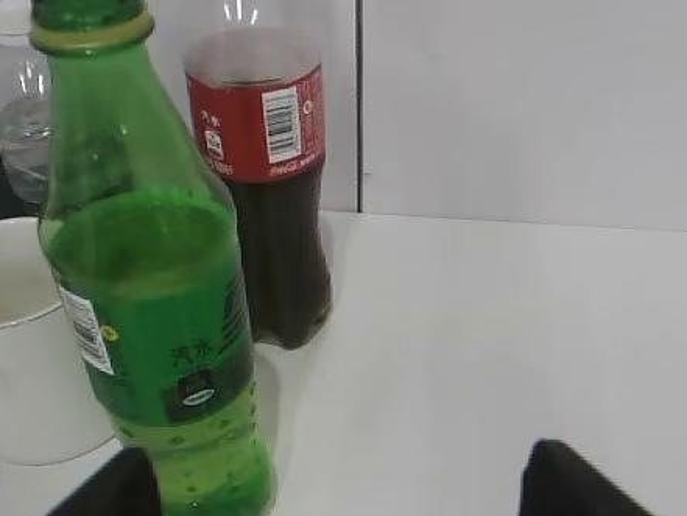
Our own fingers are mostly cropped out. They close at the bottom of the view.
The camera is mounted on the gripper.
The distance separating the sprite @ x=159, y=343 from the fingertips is 118 mm.
